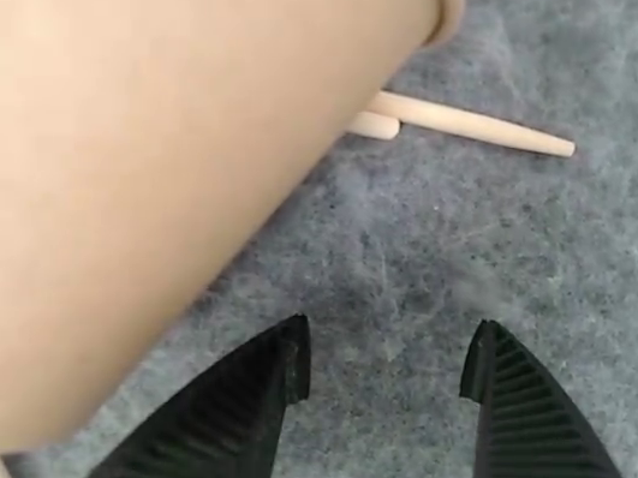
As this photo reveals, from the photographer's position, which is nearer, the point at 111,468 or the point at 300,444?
the point at 111,468

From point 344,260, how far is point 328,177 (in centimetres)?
2.1

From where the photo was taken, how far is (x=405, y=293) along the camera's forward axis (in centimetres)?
13.9

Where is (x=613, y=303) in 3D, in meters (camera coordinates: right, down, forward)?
(0.079, 0.017, 0.144)

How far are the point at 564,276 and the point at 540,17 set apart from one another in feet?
0.216

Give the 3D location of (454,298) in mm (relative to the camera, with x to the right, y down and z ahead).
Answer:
(35, 15, 140)

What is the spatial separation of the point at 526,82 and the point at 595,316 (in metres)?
0.064

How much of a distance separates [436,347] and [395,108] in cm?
6.2

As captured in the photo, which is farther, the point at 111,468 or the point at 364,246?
the point at 364,246

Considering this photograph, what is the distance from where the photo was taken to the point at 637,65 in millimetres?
140

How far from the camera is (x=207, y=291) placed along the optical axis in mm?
134

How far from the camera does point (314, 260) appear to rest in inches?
5.35

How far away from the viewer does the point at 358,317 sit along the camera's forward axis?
5.40 inches

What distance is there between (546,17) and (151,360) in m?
0.128

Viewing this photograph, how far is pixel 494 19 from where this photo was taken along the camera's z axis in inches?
5.22

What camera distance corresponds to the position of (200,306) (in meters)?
0.134

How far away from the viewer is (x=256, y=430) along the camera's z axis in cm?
9.1

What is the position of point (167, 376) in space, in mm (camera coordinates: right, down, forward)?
(-37, 33, 134)

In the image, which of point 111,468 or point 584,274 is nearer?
point 111,468

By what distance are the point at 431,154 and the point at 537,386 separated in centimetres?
6.0

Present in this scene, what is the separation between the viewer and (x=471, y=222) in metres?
0.139
